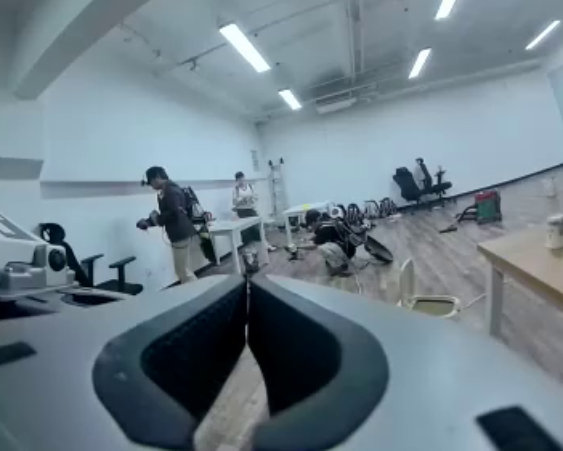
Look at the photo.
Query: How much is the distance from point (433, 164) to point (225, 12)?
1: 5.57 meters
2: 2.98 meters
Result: 1
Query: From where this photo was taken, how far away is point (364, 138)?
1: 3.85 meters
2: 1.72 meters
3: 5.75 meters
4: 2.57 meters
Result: 3
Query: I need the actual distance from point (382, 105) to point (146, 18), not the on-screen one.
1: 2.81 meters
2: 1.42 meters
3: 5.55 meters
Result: 3
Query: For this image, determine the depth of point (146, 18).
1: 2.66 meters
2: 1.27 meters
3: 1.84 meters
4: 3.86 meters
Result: 3
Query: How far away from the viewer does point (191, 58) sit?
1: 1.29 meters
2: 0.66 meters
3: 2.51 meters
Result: 3
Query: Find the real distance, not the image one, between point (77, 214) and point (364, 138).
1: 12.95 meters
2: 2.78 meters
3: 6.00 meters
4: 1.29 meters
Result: 3
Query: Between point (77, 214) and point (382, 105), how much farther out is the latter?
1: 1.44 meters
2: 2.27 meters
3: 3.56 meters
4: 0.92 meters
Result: 3
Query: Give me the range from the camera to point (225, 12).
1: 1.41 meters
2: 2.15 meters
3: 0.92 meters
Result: 2
